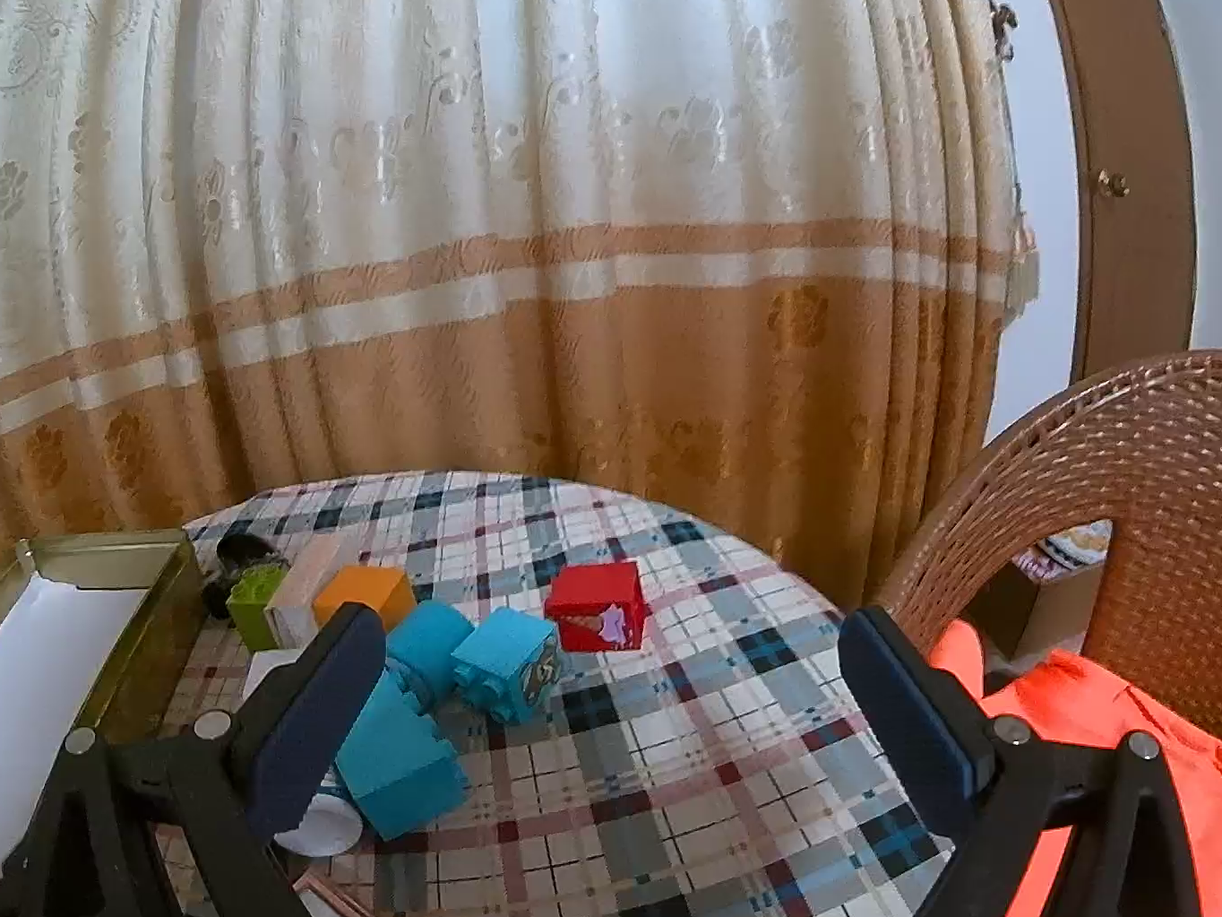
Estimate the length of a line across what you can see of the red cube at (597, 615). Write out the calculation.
True span ≈ 4.3 cm
Edge pixels: (593, 564), (601, 653)
Apparent span = √((601 - 593)² + (653 - 564)²) = 89 px
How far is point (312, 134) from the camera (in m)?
0.363
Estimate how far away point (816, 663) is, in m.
0.216
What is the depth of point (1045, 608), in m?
0.568
